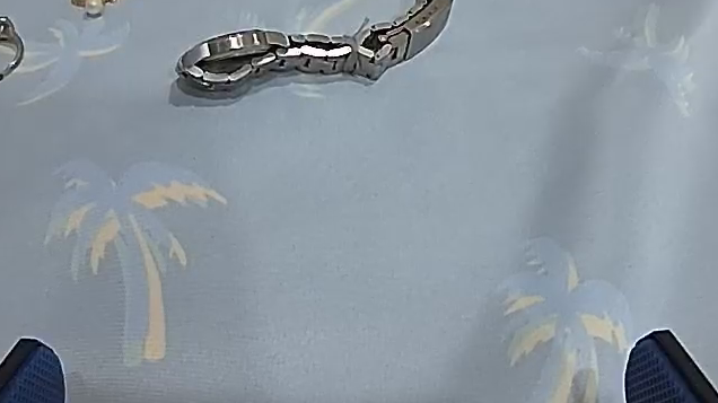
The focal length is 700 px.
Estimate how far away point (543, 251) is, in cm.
15.6
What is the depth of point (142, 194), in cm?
16.4
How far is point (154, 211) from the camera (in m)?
0.161
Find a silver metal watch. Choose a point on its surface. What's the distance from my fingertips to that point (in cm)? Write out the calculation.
Where the fingertips would meet: at (351, 346), depth ≈ 12.9 cm
Silver metal watch: at (219, 63), depth ≈ 18.9 cm
Ahead = object depth - fingertip depth = 18.9 - 12.9 = 6.0 cm
Right of the fingertips ≈ -3.6 cm
Down from the fingertips ≈ -6.1 cm
Distance = √(ahead² + right² + down²) = √(6.0² + (-3.6)² + (-6.1)²) = 9.3 cm
